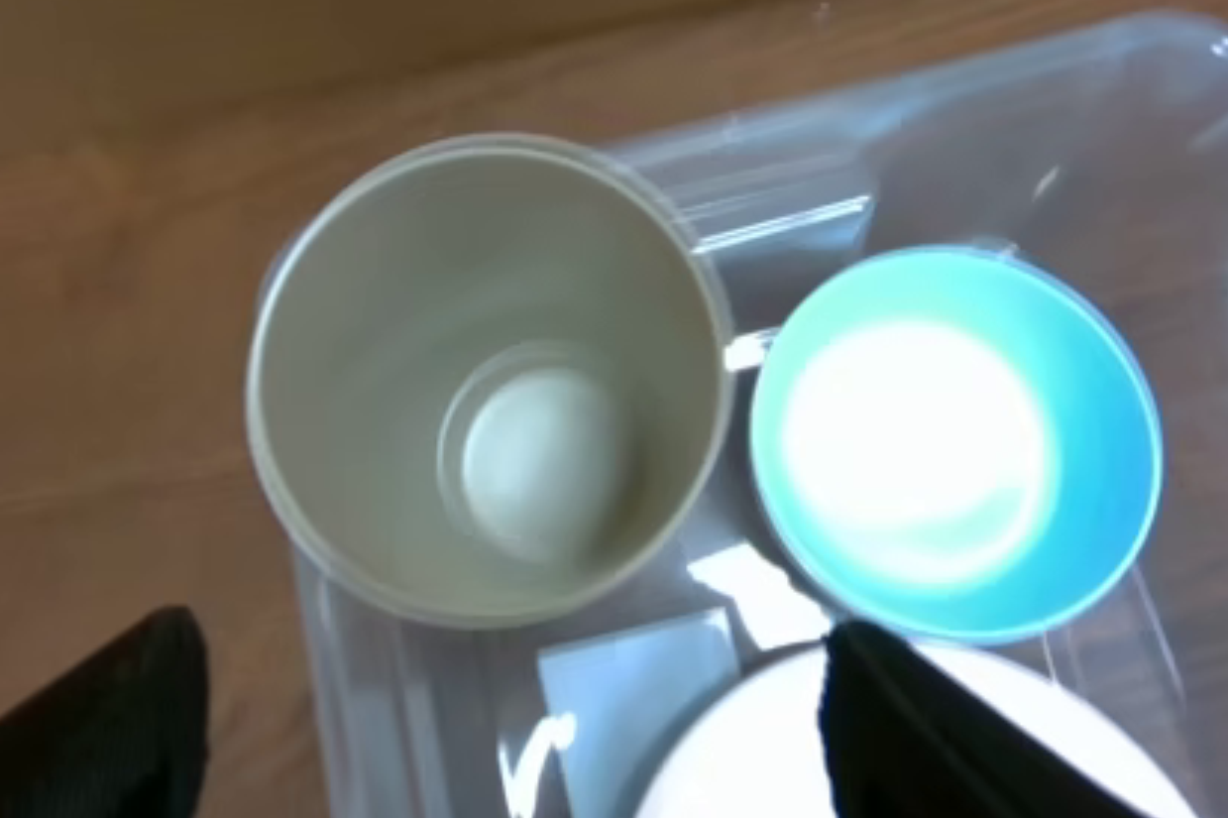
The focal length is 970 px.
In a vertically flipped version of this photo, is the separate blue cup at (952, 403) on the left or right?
Right.
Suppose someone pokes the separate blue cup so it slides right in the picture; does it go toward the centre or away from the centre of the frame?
Away from the centre.
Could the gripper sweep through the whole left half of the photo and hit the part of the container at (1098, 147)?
No.
